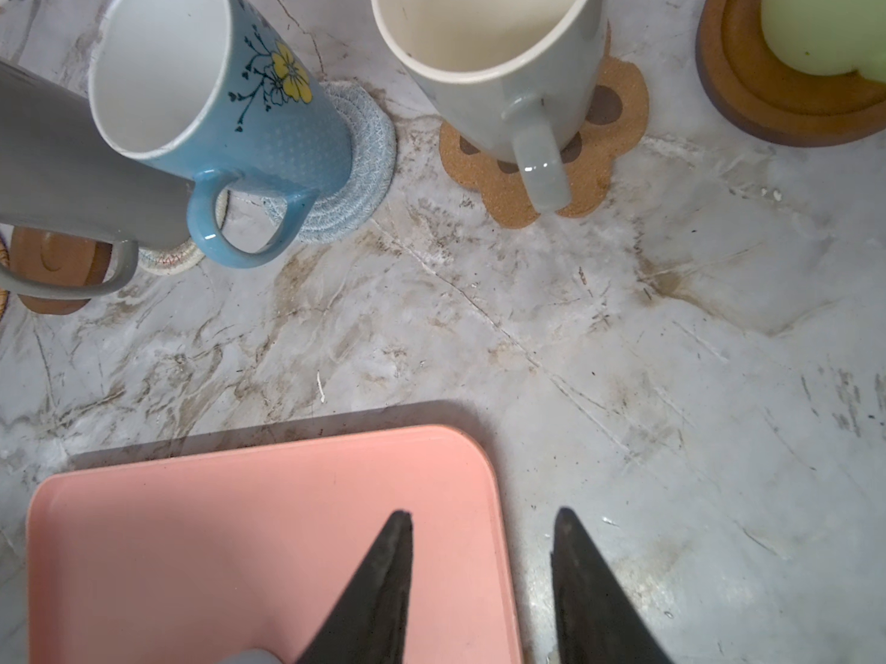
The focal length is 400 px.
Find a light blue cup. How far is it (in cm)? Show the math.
Position in the image: (208, 103)
Edge pixels: (149, 164), (286, 45)
Apparent span = √((286 − 149)² + (164 − 45)²) = 181 px
Real span ≈ 7.7 cm
Distance from the camera = focal length × real span / apparent span = 400 × 7.7 / 181 = 17.0 cm
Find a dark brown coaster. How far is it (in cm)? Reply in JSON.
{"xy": [612, 130], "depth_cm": 21.6}
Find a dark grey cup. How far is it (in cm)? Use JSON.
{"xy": [17, 160], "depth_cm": 20.0}
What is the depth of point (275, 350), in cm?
27.6
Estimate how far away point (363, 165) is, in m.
0.260
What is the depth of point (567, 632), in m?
0.080
